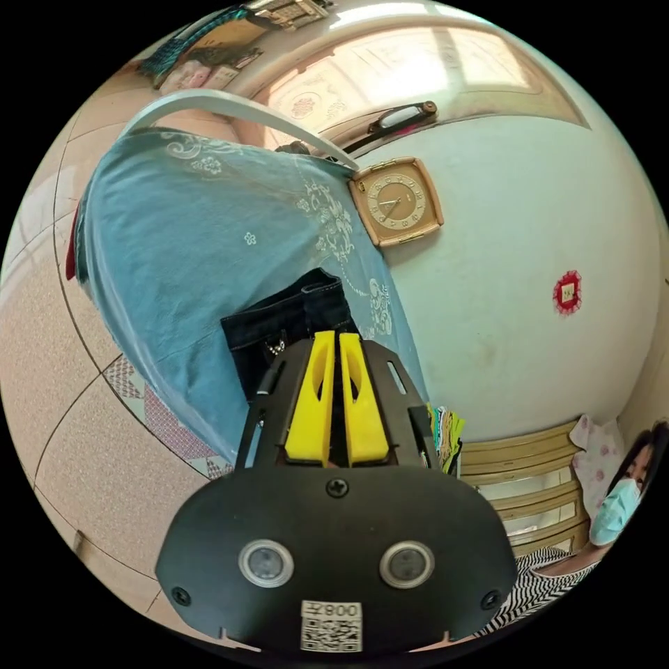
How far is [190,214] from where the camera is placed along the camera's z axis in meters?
0.230

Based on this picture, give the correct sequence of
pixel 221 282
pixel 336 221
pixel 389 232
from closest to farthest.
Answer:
pixel 221 282 → pixel 336 221 → pixel 389 232

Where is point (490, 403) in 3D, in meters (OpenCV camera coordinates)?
(1.546, 0.631, 1.544)

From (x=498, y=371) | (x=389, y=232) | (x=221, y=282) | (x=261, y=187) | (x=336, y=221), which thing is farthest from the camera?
(x=498, y=371)

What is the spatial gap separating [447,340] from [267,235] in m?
1.405

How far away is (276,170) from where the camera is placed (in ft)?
1.363

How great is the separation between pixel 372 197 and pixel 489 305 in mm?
1018

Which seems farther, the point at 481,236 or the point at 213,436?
the point at 481,236

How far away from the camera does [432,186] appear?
77.3 centimetres

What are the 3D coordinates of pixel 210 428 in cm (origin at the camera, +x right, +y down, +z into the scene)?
(-20.0, 13.7, 25.2)

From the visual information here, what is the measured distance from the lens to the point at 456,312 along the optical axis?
120.1 centimetres

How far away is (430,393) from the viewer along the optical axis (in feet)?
5.629

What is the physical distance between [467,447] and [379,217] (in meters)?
2.600

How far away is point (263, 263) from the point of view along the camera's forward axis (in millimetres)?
363

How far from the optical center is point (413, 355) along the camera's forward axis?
1334 millimetres

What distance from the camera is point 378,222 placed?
0.971 m

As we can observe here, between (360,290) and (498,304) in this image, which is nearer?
(360,290)

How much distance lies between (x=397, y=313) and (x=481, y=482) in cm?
215.0

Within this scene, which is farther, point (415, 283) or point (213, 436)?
point (415, 283)

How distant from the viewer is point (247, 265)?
330 millimetres

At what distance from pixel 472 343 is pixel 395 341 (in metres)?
0.769

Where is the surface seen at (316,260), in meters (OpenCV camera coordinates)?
(-0.060, -0.231, 0.533)

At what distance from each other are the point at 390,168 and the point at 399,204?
209 mm
